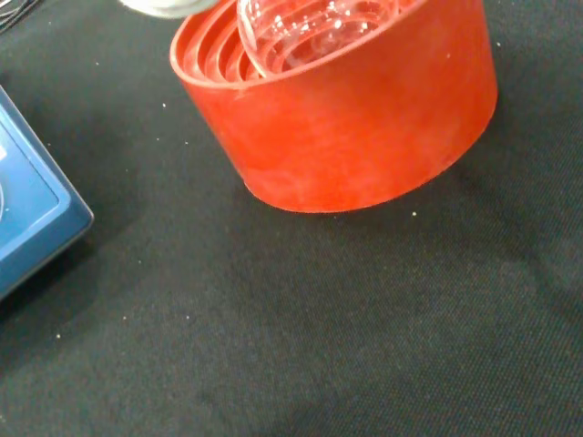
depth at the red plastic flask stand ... 15 centimetres.
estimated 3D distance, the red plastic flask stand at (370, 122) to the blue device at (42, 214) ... 11 centimetres.
